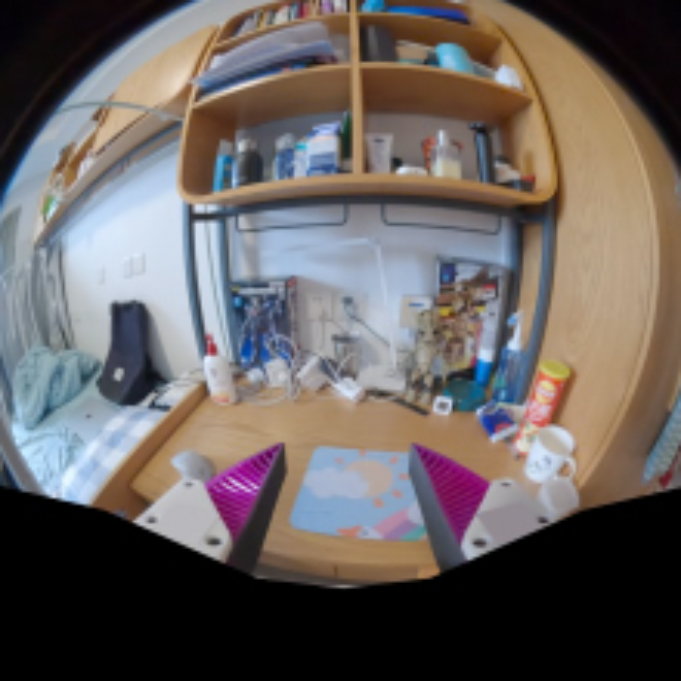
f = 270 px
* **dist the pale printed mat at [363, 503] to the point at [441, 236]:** 68.8 centimetres.
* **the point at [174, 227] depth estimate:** 81.1 centimetres.
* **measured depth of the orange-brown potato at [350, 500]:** Not in this picture.
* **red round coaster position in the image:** Not in frame.
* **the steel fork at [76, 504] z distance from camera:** Not in the image.
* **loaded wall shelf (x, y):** [354, 137]
